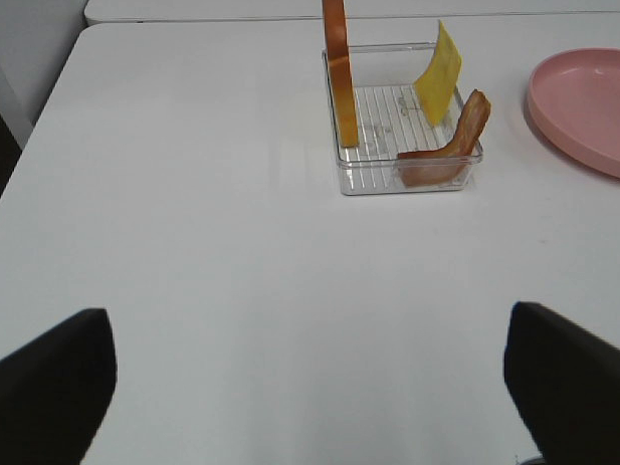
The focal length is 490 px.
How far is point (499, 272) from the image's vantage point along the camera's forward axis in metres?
0.43

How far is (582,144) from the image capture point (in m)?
0.48

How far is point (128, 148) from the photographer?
52.4cm

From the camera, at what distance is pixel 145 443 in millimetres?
343

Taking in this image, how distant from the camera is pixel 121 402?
360mm

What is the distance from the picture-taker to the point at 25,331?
0.39 m

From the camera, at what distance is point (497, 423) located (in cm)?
35.1

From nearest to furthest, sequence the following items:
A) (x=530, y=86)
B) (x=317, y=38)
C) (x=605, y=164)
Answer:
(x=605, y=164)
(x=530, y=86)
(x=317, y=38)

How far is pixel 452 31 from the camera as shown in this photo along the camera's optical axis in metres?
0.66

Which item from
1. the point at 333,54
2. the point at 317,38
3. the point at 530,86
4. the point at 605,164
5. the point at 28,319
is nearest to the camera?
the point at 28,319

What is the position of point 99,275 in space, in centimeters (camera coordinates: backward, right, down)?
(-42.5, -17.8, 3.6)

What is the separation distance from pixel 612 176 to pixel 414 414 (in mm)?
325

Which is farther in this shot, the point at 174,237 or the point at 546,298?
the point at 174,237

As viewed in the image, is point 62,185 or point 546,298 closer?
point 546,298

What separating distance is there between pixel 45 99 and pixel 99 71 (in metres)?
0.07

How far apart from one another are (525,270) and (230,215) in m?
0.27

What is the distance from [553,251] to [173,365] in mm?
332

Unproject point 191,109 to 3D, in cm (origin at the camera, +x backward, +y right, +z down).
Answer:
(-56.4, -13.6, -14.1)

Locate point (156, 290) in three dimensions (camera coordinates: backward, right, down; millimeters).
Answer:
(-416, -128, 48)

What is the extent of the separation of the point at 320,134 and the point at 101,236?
244mm

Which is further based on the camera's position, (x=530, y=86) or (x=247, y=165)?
(x=530, y=86)

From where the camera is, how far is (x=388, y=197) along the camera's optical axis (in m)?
0.48

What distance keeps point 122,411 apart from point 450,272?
0.28 meters
